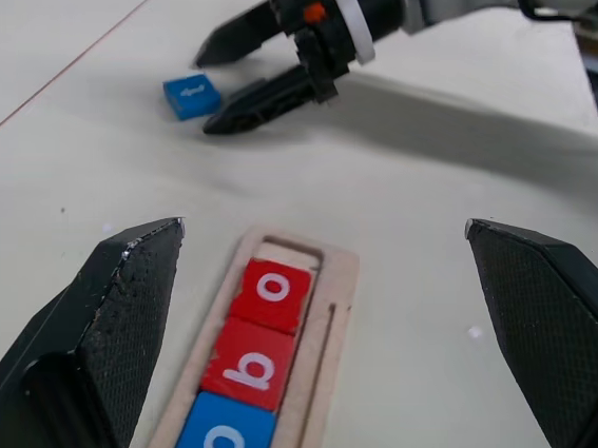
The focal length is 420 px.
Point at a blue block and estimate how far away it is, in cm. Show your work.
Position in the image: (193, 96)
Edges: (169, 102), (216, 91)
Apparent size = sqrt((216 - 169)^2 + (102 - 91)^2) = 48 px
True size ≈ 3.0 cm
Depth = focal length * true size / apparent size = 420 * 3.0 / 48 = 26.2 cm
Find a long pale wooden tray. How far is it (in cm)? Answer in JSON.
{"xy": [331, 265], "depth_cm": 20.0}
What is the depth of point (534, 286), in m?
0.074
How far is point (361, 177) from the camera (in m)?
0.239
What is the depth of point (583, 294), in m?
0.063
